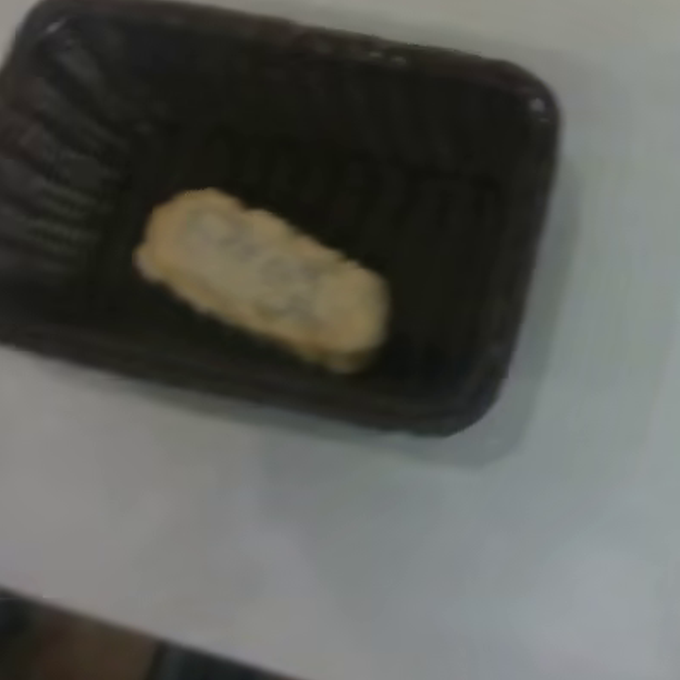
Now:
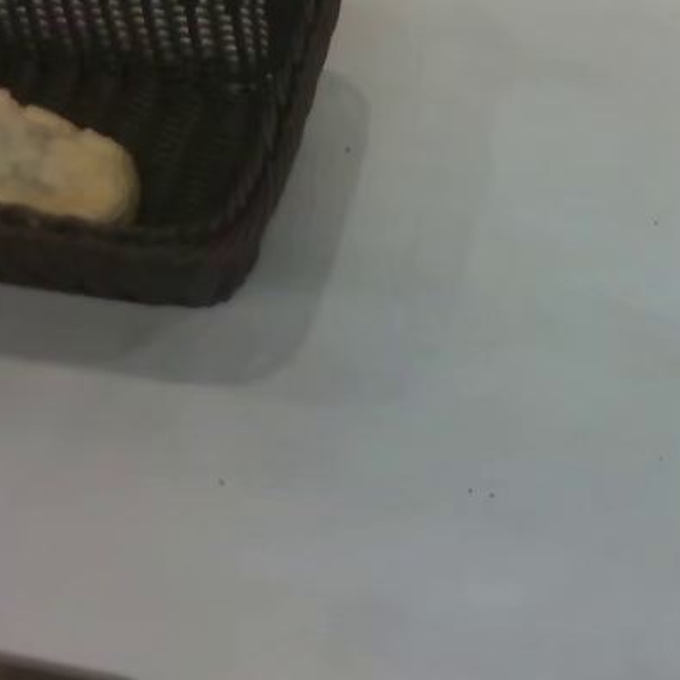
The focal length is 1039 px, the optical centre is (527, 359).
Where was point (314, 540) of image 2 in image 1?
[534, 618]
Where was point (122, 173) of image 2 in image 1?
[379, 302]
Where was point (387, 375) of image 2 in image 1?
[595, 470]
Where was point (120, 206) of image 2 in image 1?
[377, 333]
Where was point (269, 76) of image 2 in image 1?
[495, 175]
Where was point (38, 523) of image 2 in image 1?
[328, 586]
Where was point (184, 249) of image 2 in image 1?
[432, 428]
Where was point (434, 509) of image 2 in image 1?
[631, 598]
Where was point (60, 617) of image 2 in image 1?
[348, 665]
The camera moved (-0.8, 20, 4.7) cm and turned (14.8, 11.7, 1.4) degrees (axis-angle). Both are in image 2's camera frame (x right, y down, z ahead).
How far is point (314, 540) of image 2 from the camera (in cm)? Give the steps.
Same point in image 1: (534, 618)
Lens distortion: small
Corrected for the turn = (534, 618) rotated by (-14.8, -11.7, -1.4) degrees = (318, 943)
Disparity in y = 943 - 540 = 403 px
Pixels from centre = 943 - 359 = 584 px
Depth = (focal length * move down - pixels from centre * move ahead) / disparity = (1039 * 20 - 584 * 4.7) / 403 = (20780 - 2744.8) / 403 = 18035.2 / 403 = 44.8 cm
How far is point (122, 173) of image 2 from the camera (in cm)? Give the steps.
Same point in image 1: (379, 302)
Lens distortion: small
Corrected for the turn = (379, 302) rotated by (-14.8, -11.7, -1.4) degrees = (148, 585)
Disparity in y = 585 - 173 = 412 px
Pixels from centre = 585 - 359 = 226 px
Depth = (focal length * move down - pixels from centre * move ahead) / disparity = (1039 * 20 - 226 * 4.7) / 412 = (20780 - 1062.2) / 412 = 19717.8 / 412 = 47.9 cm
